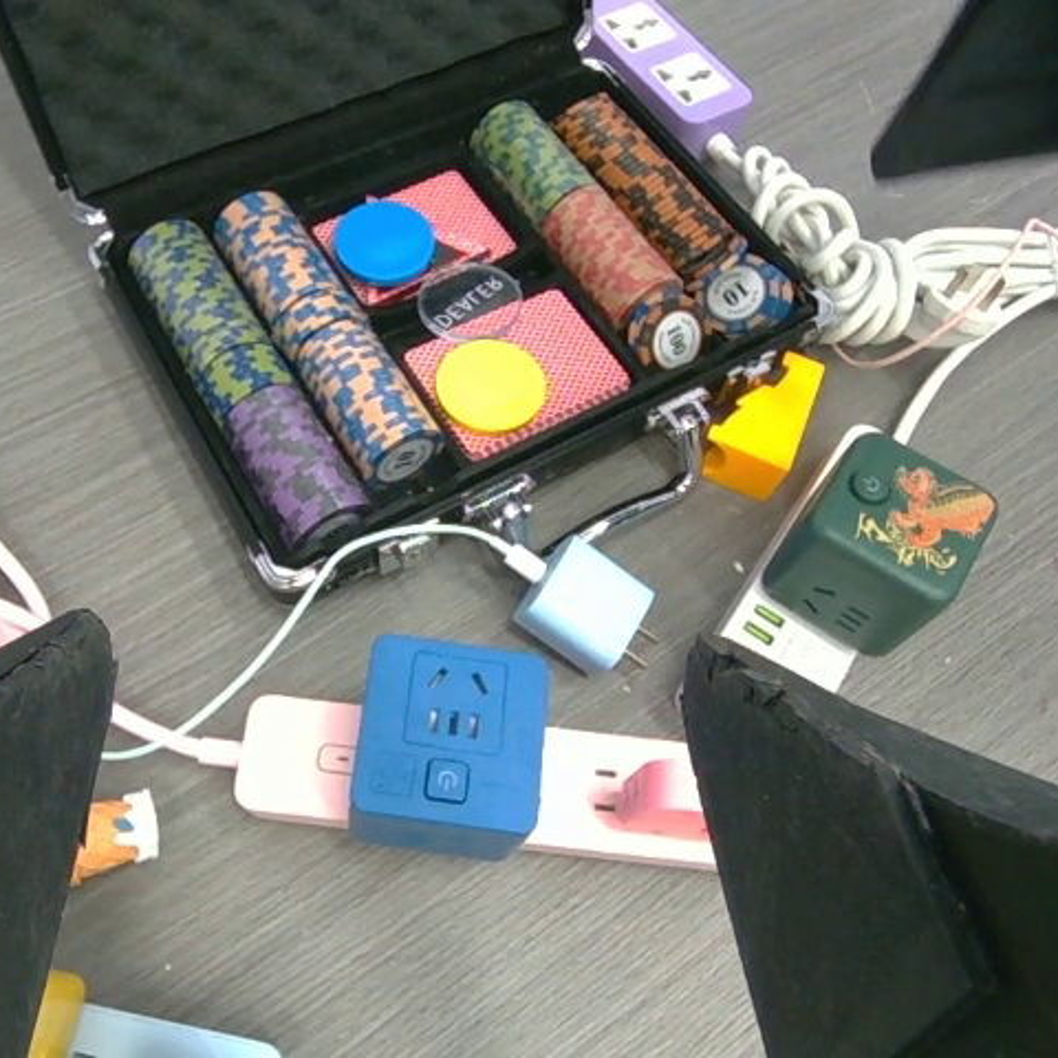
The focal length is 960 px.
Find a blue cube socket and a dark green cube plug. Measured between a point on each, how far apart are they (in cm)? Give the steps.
Blue cube socket: pixel (455, 710), depth: about 30.7 cm
Dark green cube plug: pixel (869, 567), depth: about 33.3 cm
Difference in the image plane: about 15.3 cm
Depth difference = 33.3 - 30.7 = 2.6 cm
Straight-line distance = sqrt(difference in the image plane^2 + depth difference^2) = sqrt(15.3^2 + 2.6^2) = 15.5 cm
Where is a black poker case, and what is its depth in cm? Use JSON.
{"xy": [201, 100], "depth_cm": 45.7}
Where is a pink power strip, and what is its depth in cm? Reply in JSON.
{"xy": [622, 814], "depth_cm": 33.4}
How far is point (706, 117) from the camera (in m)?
0.514
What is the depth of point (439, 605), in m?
0.415
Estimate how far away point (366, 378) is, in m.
0.409
